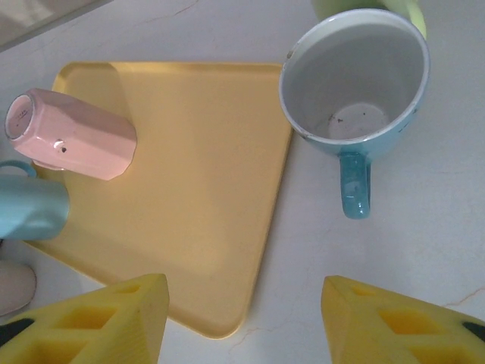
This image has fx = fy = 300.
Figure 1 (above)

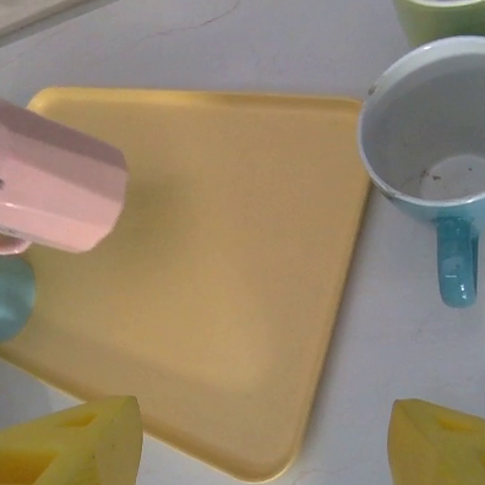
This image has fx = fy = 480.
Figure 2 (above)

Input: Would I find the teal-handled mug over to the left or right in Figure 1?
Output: Right
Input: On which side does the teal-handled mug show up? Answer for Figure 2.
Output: Right
